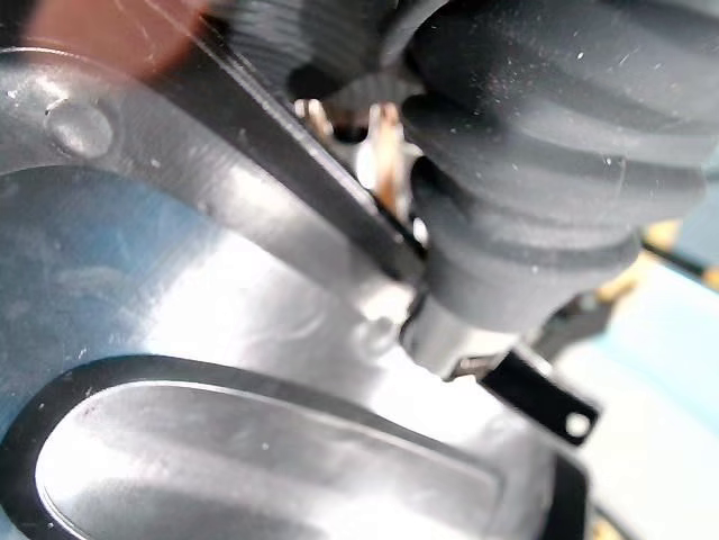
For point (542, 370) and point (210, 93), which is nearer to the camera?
point (210, 93)

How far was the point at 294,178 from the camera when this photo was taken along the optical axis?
9.0cm

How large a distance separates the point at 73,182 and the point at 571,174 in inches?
4.26

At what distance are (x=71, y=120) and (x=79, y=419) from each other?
0.279 ft

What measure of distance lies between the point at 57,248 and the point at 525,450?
197 mm

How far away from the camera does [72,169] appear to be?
82mm

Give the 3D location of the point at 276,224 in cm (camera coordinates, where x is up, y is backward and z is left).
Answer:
(1.6, -9.5, 2.6)

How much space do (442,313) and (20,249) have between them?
0.11m

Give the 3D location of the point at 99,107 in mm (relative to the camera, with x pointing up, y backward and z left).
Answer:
(39, -75, 60)

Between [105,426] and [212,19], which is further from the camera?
[105,426]

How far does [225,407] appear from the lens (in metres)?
0.12

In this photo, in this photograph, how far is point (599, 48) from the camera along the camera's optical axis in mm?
42

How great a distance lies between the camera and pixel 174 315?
0.10m

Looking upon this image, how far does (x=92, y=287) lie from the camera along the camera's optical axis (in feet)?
0.31

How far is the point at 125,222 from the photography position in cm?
9.1

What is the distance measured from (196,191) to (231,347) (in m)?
0.05

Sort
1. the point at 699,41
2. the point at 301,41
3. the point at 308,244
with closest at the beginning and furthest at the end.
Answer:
the point at 699,41, the point at 301,41, the point at 308,244

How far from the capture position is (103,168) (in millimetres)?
82

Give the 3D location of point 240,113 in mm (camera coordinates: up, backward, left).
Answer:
(40, -80, 30)

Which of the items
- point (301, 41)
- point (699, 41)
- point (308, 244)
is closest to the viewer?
point (699, 41)

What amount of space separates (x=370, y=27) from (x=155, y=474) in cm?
14.1

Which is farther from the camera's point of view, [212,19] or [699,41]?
[212,19]

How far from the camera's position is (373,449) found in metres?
0.14
